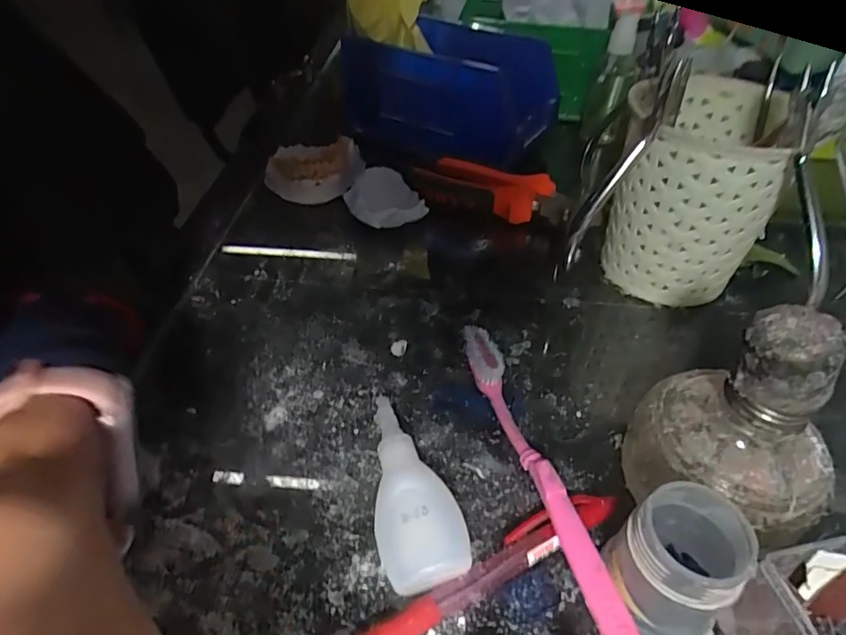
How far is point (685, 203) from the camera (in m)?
0.300
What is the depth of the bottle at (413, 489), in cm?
23.7
